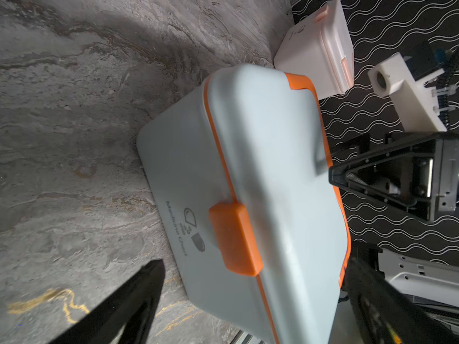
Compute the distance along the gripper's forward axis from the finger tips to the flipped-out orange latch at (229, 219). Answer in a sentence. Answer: Along the gripper's pointing direction, the flipped-out orange latch at (229, 219) lies ahead of the fingertips by 41 mm.
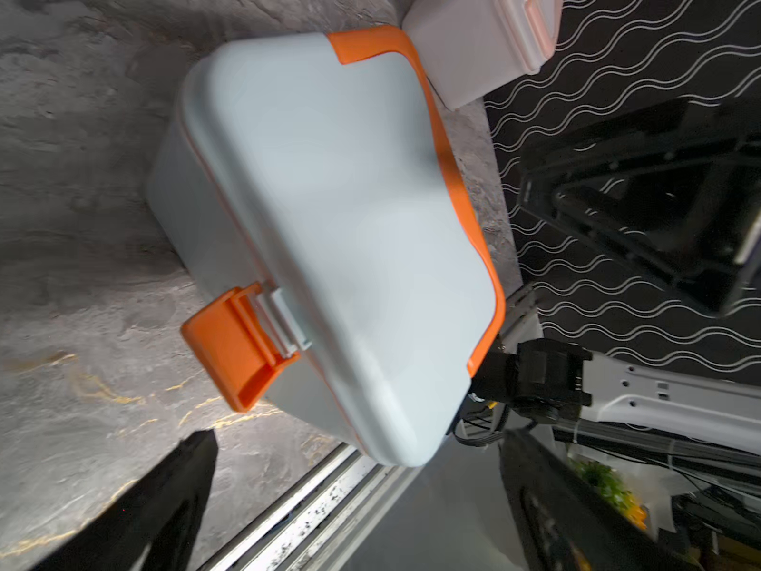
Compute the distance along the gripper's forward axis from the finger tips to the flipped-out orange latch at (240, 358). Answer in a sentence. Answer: Along the gripper's pointing direction, the flipped-out orange latch at (240, 358) lies ahead of the fingertips by 53 mm.
